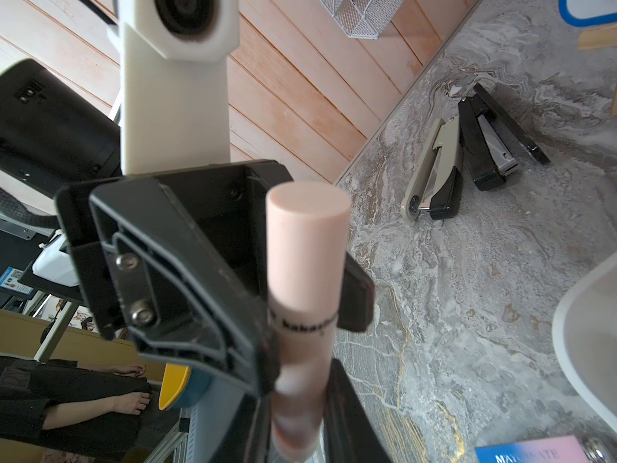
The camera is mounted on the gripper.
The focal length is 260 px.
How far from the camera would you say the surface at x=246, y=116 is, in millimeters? approx. 567 mm
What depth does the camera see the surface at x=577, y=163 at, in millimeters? approx. 263 mm
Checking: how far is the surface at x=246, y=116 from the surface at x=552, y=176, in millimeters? approx. 521 mm
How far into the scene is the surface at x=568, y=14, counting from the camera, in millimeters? approx. 239 mm
